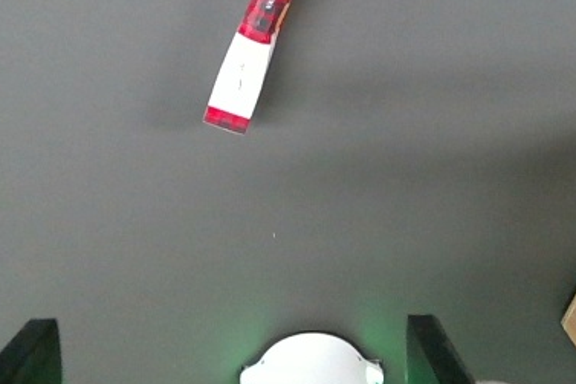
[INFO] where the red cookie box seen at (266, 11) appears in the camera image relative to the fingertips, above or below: above
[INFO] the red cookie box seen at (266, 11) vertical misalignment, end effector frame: up by 9.5 cm
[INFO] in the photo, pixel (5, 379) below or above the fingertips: below
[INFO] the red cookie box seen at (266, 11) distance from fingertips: 39.1 cm
